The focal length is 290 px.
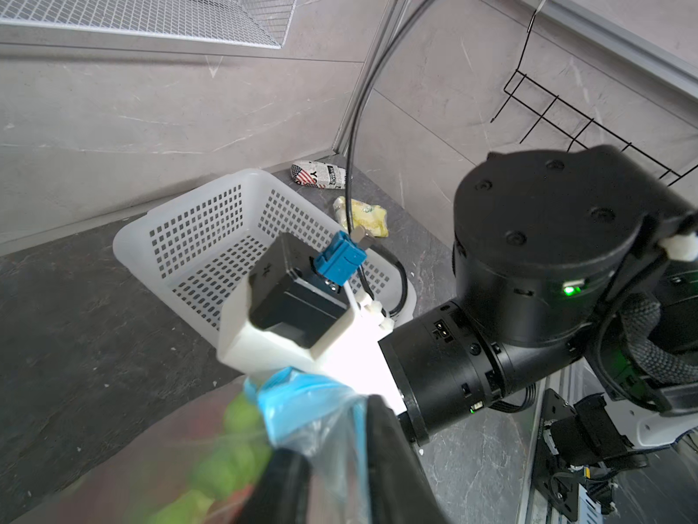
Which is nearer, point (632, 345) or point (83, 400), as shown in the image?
point (632, 345)

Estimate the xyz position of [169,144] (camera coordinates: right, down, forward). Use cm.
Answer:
(-30.6, -18.7, 47.9)

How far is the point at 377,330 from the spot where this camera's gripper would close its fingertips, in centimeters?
4.8

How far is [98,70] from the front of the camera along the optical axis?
34.3 centimetres

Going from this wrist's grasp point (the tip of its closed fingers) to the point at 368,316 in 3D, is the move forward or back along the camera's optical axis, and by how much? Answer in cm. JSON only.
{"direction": "forward", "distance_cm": 3.8}

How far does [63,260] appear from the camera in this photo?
1.266 ft

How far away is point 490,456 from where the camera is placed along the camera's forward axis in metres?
0.477

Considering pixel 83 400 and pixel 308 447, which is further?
pixel 83 400

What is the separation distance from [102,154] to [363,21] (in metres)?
0.592

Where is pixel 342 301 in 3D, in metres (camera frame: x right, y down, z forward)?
(-0.003, 0.014, 0.110)

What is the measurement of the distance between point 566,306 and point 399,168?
0.801 meters

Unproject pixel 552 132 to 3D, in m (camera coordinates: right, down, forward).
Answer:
(0.432, -0.258, 0.629)

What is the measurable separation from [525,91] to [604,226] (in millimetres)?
685

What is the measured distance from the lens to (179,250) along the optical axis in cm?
40.7

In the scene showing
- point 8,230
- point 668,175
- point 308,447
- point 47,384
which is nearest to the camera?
point 308,447

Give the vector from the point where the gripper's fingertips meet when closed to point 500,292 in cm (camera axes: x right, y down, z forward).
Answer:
(6.4, -3.5, 2.4)

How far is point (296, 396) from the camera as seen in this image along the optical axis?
8.9 centimetres

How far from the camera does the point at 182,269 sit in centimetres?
42.7

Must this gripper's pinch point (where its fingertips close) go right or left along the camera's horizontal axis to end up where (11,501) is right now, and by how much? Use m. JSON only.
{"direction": "left", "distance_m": 0.296}

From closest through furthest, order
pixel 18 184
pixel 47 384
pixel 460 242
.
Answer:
pixel 460 242 < pixel 47 384 < pixel 18 184

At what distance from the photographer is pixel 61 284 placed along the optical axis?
0.368 m

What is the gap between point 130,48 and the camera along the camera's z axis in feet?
1.157

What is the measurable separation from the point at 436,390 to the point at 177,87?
517 millimetres

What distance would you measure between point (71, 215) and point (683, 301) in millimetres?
649

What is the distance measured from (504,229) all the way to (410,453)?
7.8cm

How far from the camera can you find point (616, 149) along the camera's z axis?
11.9 cm

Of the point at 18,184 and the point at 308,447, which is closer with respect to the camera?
the point at 308,447
